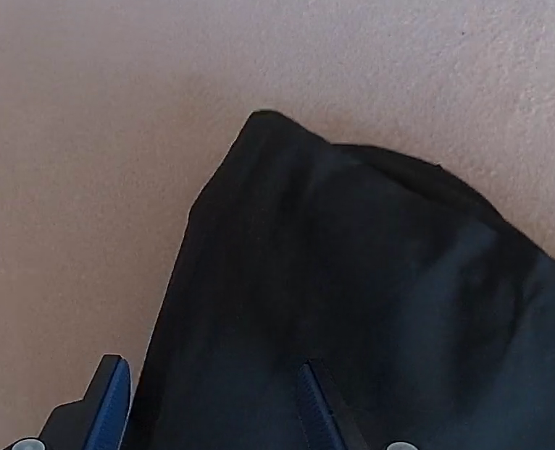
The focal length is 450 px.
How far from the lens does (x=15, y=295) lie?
0.204 metres

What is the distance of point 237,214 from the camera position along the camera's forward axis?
0.170 m

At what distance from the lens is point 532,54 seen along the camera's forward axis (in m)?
0.192

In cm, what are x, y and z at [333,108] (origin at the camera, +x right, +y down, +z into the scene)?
(2.7, -5.3, 20.2)

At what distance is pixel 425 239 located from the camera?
0.157 metres

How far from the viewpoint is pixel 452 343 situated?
0.146 m

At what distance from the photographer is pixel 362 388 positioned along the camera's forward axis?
0.147m

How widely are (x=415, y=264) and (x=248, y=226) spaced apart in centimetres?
6.3

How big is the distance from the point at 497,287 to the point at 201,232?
0.114 m

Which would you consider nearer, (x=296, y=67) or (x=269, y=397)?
(x=269, y=397)

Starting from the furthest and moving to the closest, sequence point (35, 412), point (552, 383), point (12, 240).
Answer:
point (12, 240) > point (35, 412) > point (552, 383)

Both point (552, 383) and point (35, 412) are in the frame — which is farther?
point (35, 412)

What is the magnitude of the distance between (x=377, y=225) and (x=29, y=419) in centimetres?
18.3

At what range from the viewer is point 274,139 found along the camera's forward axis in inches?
7.00

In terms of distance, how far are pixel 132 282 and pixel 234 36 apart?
0.141 meters

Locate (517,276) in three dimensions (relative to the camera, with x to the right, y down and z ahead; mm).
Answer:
(92, 18, 152)

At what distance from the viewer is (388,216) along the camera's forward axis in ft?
0.528

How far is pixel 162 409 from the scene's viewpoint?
151 mm

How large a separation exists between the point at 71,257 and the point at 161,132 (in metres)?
0.077

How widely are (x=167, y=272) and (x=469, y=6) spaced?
208mm

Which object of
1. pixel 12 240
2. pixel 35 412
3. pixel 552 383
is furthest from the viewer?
pixel 12 240

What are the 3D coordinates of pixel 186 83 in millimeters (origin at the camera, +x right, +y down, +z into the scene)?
(-46, -75, 226)

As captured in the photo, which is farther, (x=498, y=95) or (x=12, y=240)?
(x=12, y=240)
